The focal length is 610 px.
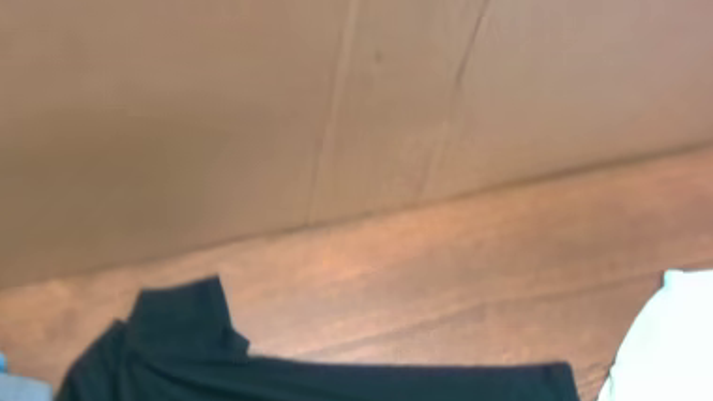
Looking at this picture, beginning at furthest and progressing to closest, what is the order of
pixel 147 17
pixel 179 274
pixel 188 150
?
1. pixel 179 274
2. pixel 188 150
3. pixel 147 17

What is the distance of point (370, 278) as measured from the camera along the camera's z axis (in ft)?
2.40

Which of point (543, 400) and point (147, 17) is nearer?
point (147, 17)

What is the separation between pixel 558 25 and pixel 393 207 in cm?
27.6

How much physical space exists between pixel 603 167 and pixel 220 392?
2.026 feet

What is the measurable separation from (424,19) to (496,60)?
0.11m

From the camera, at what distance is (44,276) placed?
2.098ft

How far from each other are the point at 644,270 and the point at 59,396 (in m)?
0.70

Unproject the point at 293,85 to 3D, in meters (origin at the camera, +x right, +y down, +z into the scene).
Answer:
(-0.059, -0.106, 0.565)

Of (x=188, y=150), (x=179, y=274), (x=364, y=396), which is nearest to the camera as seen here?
(x=188, y=150)

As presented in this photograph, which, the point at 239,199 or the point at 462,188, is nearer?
the point at 239,199

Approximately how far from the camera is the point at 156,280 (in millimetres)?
678

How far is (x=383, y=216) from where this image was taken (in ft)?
2.60

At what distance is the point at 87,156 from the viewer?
1.751 ft

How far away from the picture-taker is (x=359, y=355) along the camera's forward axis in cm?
66.3

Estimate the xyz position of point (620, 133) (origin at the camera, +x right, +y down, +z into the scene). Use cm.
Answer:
(33.4, -8.4, 84.7)

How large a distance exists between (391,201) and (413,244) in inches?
2.38

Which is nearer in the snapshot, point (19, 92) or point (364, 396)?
point (19, 92)

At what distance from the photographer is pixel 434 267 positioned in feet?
2.48

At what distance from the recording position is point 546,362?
2.284 feet

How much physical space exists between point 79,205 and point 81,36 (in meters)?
0.20

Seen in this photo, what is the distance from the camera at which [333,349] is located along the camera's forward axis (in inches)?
26.01

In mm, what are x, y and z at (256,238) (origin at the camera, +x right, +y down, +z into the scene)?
(-124, 47, 735)
